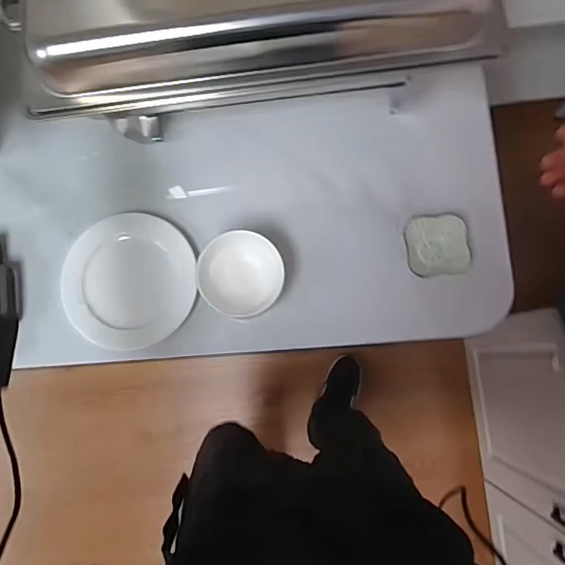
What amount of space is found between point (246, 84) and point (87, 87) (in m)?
0.200

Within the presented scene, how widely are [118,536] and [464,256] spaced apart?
1.527m

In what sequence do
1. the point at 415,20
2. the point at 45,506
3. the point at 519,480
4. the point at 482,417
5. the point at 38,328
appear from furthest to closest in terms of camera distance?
the point at 45,506 > the point at 482,417 > the point at 519,480 > the point at 38,328 > the point at 415,20

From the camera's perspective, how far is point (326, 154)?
774 mm

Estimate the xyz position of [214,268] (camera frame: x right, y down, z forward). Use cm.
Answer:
(-9.5, -2.0, 67.3)

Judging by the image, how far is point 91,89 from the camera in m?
0.566

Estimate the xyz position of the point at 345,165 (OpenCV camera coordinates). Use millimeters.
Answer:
(99, -184, 760)

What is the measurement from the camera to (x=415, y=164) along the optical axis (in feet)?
2.422

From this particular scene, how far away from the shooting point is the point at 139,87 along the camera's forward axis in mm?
597

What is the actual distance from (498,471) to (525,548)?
17.2 cm

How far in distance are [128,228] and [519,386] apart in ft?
3.133

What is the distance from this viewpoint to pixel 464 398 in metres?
1.396

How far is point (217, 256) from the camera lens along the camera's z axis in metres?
0.672

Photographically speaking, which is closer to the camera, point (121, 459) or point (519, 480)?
point (519, 480)

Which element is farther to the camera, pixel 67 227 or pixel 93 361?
pixel 67 227

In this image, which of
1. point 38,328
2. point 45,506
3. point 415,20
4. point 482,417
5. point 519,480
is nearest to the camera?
point 415,20

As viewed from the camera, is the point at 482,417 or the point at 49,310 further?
the point at 482,417

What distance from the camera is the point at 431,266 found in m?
0.698

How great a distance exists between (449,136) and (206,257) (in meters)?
0.414

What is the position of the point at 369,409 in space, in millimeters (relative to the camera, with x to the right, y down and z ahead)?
(276, 402, 1540)

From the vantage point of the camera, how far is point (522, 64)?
1.649 meters

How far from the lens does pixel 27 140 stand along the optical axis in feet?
2.623

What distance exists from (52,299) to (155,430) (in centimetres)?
105.9
